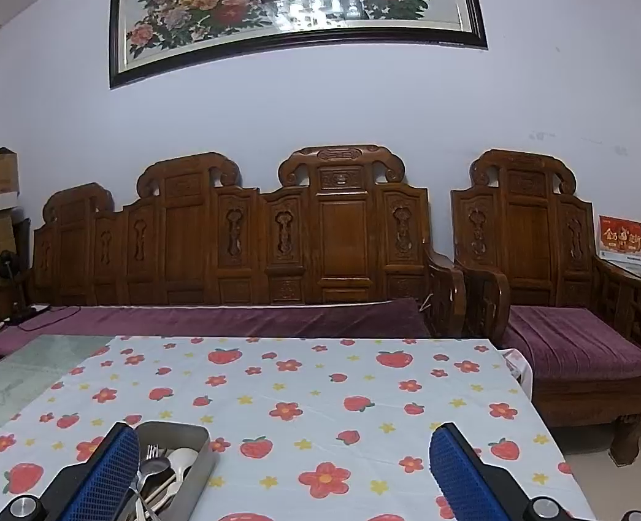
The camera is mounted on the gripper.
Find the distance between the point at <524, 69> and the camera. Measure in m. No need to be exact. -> 1.39
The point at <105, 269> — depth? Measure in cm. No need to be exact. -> 168
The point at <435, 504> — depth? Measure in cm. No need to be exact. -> 38
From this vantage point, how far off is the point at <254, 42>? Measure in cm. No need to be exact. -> 151
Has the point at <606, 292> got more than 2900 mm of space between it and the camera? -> No.
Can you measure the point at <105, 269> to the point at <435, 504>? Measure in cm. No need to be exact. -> 181
